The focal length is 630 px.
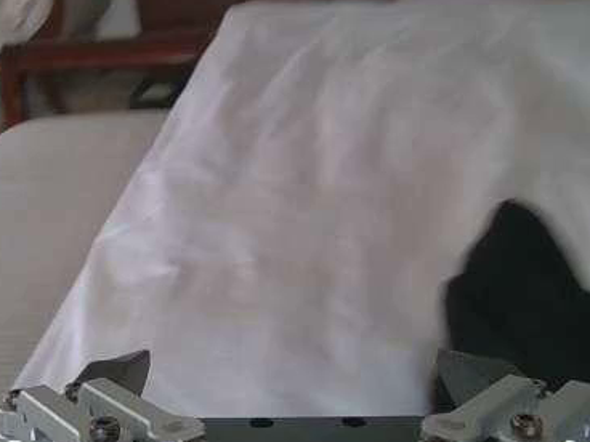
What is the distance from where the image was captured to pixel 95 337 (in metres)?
0.434

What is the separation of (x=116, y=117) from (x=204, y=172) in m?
0.724

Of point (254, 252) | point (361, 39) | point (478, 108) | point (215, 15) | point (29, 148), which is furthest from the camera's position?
point (215, 15)

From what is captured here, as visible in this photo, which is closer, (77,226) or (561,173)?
(561,173)

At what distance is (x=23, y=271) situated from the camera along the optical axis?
817 mm

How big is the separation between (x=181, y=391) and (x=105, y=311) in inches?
5.12

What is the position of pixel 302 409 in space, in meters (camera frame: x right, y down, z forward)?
(0.004, 0.104, 0.349)

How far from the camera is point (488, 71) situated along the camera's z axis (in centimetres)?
82.9

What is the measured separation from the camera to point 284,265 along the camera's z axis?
1.573 feet

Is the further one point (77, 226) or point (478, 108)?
point (77, 226)

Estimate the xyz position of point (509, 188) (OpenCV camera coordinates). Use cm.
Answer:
(18.6, -2.9, 55.9)

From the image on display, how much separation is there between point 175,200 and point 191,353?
0.803ft

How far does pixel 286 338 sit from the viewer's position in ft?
1.309

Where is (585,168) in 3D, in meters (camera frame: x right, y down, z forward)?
(0.262, -0.047, 0.582)

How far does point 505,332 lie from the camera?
326 millimetres

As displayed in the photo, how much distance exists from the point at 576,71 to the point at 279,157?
431mm

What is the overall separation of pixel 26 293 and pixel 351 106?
46.5 cm

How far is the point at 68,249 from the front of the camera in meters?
0.860

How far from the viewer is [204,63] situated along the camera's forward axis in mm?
1046

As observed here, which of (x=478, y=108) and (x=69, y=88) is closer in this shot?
(x=478, y=108)

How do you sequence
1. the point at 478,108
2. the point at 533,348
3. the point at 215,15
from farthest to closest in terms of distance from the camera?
1. the point at 215,15
2. the point at 478,108
3. the point at 533,348

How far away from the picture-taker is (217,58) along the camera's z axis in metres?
1.038

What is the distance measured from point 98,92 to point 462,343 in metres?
2.891
